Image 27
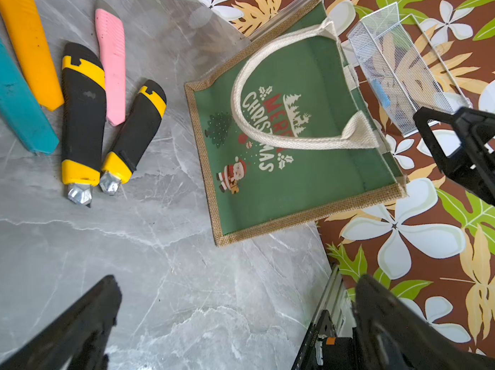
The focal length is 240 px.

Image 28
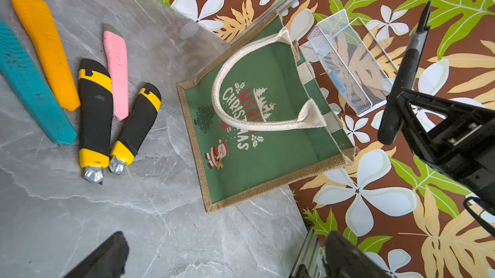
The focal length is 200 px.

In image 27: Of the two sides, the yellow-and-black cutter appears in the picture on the left.
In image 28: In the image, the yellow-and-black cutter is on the left.
